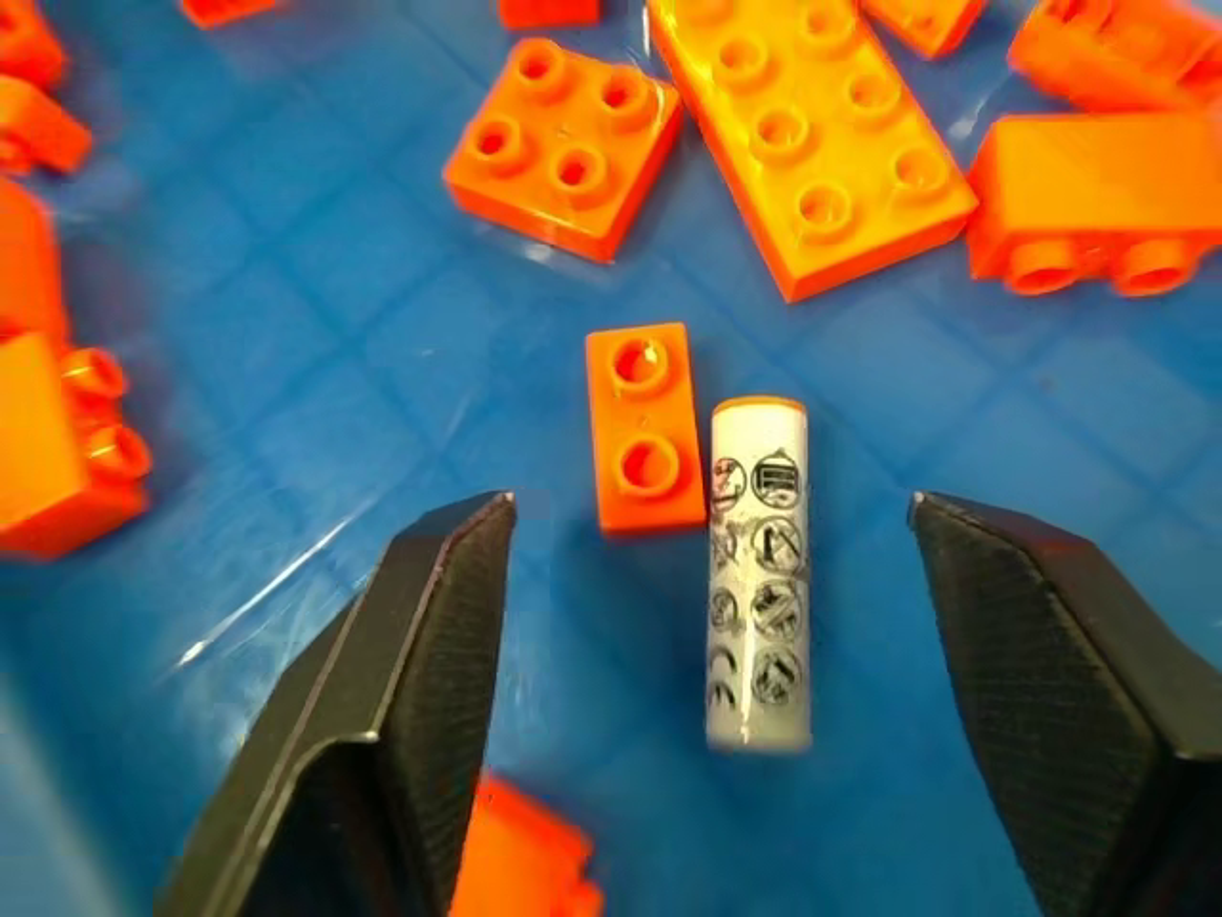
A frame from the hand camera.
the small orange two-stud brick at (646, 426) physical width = 1.6cm
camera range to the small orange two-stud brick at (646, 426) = 11.8cm
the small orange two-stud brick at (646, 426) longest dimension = 3.3cm
